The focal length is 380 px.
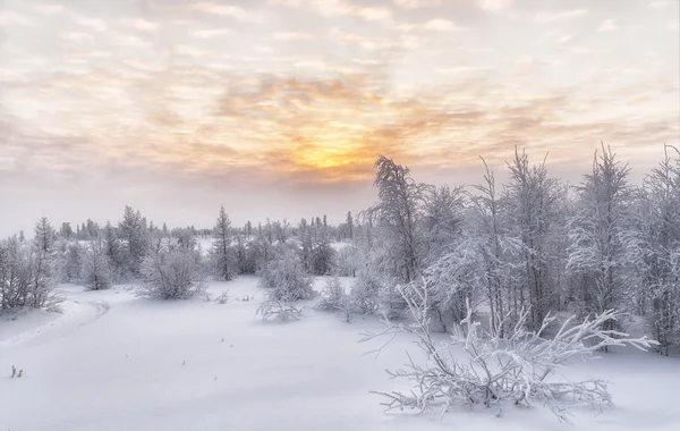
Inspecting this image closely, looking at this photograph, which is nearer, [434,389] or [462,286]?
[434,389]

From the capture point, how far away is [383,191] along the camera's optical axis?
68.2ft

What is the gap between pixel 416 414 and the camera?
25.3ft

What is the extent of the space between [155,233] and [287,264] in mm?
59680

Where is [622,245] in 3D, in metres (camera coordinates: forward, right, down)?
(15.31, 11.30, 1.20)

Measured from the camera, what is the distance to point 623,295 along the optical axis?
50.6ft

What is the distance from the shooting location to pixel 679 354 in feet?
48.2

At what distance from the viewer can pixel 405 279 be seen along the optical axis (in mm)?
20031

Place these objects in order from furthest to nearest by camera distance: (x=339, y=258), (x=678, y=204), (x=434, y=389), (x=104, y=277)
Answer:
(x=339, y=258), (x=104, y=277), (x=678, y=204), (x=434, y=389)

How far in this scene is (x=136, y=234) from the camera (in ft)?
163

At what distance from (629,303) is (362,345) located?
11.0 m

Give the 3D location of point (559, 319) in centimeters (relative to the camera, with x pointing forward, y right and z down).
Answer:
(1828, 1047, 495)

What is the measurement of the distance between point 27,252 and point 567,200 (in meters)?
36.1

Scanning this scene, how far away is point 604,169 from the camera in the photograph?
16016mm

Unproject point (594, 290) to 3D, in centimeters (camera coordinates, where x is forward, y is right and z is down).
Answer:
(1612, 1071, 317)

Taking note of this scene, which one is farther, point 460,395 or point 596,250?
point 596,250

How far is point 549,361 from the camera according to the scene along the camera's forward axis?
24.6ft

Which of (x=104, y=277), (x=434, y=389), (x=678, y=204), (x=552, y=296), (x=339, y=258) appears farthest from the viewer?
(x=339, y=258)

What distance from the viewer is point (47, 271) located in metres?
22.2

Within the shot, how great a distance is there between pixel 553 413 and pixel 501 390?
0.98 m

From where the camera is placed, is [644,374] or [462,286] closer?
[644,374]

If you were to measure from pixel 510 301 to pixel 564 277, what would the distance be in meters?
2.72

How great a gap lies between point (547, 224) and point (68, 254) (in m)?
53.6
